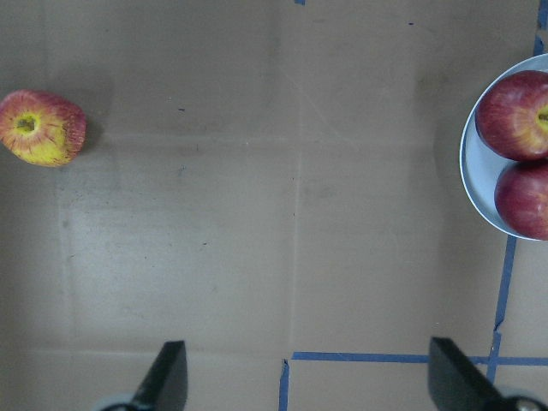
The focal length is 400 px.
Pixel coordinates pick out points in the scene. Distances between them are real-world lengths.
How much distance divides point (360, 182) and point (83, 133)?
0.903 ft

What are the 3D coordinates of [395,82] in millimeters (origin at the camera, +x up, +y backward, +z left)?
(121, -387, -117)

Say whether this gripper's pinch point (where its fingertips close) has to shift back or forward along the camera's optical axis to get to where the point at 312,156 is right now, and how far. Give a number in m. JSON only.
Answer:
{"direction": "forward", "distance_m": 0.241}

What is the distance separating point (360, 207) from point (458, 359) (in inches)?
11.46

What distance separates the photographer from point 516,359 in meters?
0.445

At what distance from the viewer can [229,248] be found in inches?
16.56

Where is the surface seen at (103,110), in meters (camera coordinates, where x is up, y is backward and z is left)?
(0.095, -0.394, 0.170)

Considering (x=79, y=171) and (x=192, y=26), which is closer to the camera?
(x=192, y=26)

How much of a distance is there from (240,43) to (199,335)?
1.014 ft

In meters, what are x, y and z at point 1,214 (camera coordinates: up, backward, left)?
(-0.008, -0.413, 0.286)

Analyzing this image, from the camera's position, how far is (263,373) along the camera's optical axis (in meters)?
0.450

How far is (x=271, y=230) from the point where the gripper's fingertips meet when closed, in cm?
25.9

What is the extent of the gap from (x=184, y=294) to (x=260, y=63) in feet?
0.827

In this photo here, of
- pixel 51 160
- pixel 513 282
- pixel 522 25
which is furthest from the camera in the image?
pixel 513 282

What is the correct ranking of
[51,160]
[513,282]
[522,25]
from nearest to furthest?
[51,160], [522,25], [513,282]

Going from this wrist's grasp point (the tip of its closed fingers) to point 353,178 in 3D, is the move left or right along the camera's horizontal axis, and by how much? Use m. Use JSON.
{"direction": "right", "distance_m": 0.067}

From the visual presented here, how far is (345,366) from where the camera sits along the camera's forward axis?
448mm

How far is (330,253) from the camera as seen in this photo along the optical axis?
421 millimetres

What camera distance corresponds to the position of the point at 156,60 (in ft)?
1.260

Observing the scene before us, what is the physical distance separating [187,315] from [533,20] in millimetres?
456

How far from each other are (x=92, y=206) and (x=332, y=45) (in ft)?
0.955

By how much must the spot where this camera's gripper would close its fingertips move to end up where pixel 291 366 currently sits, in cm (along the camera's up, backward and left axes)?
(-12.3, -28.8, -0.6)

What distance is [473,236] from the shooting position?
16.41 inches

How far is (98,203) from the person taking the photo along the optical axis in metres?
0.411

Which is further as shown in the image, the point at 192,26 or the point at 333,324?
the point at 333,324

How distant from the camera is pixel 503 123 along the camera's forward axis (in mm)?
334

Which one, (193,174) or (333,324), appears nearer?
(193,174)
